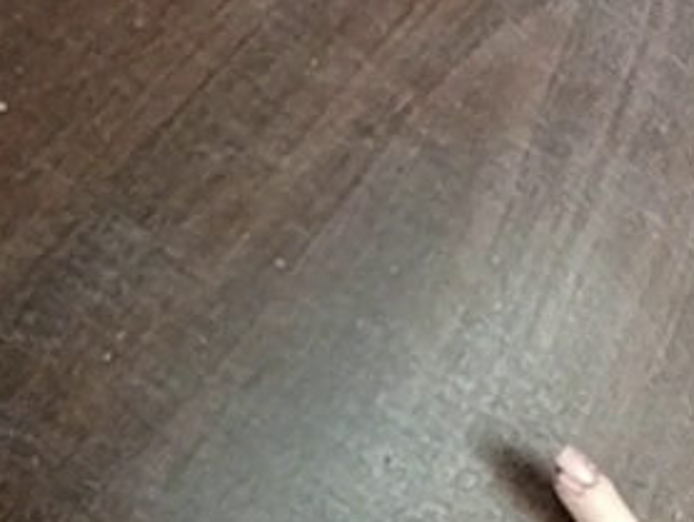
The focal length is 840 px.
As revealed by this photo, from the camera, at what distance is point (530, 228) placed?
0.640 ft

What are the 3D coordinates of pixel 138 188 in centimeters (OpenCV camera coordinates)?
(-3.9, -1.4, 15.6)

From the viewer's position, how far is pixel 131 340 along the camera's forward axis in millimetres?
150

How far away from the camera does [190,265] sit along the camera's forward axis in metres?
0.158

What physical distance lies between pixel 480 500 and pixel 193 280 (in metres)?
0.079

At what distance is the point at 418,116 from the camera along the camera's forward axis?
0.186 metres

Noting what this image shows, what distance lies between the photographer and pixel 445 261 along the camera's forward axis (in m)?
0.183

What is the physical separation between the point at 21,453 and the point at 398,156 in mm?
99

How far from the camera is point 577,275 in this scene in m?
0.199

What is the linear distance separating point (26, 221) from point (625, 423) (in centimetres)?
14.7

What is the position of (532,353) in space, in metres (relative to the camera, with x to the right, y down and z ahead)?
(0.043, 0.021, 0.190)

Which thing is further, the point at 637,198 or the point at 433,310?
the point at 637,198

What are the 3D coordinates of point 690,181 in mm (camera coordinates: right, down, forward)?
(96, -24, 224)

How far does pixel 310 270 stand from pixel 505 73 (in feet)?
0.239

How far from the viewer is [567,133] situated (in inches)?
8.06

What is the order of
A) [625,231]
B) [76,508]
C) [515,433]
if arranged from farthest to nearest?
[625,231] → [515,433] → [76,508]

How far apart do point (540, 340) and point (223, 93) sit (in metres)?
0.090

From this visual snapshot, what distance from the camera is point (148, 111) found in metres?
0.159

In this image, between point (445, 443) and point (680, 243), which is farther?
point (680, 243)

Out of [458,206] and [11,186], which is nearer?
[11,186]

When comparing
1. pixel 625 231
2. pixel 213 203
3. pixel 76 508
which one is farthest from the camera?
pixel 625 231

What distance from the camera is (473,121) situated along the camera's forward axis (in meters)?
0.192
